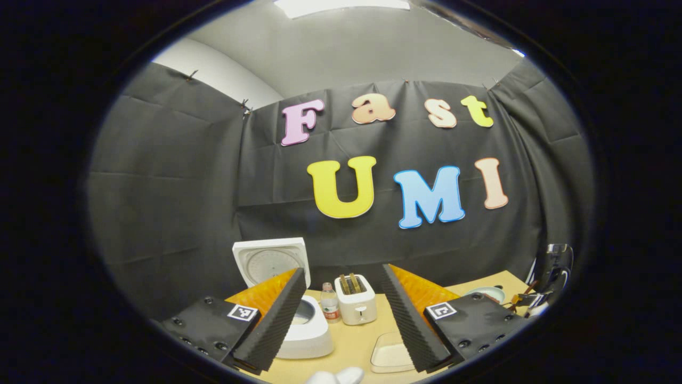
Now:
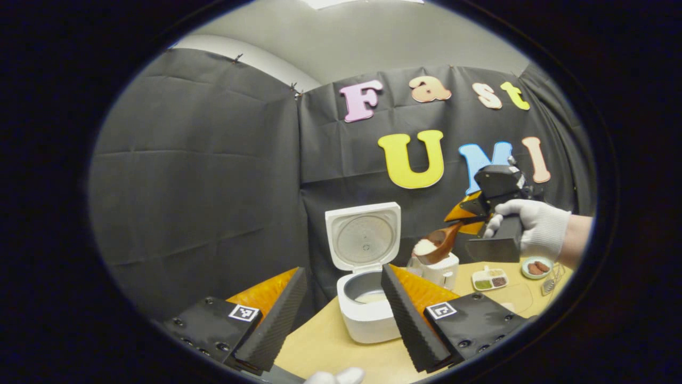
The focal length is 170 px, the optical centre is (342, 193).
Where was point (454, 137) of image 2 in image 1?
[391, 162]
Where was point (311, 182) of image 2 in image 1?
[245, 206]
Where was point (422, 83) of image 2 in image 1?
[366, 102]
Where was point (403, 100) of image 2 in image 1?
[341, 122]
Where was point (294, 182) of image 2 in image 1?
[230, 205]
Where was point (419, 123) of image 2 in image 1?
[353, 148]
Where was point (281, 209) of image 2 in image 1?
[216, 232]
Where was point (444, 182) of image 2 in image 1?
[375, 212]
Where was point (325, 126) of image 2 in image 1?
[263, 149]
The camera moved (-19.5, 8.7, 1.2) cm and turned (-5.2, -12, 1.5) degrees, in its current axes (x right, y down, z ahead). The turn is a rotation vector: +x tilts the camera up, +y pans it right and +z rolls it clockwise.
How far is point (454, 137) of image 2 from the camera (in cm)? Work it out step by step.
Same point in image 1: (391, 162)
Lens distortion: too large to triangulate
Depth by eye ≈ 70.5 cm
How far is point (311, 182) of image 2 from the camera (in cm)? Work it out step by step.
Same point in image 1: (245, 206)
Lens distortion: too large to triangulate
Depth by eye ≈ 104.3 cm
